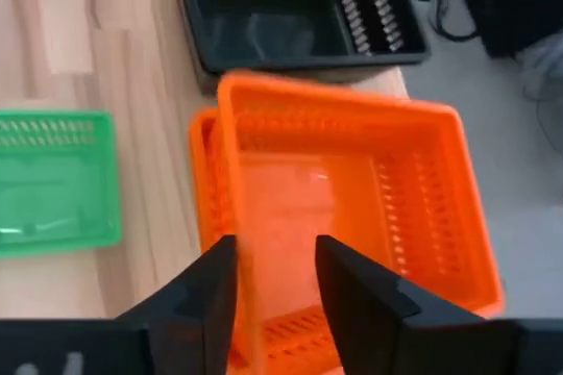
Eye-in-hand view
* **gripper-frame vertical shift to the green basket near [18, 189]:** 5.1 cm down
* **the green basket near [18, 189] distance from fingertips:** 29.1 cm
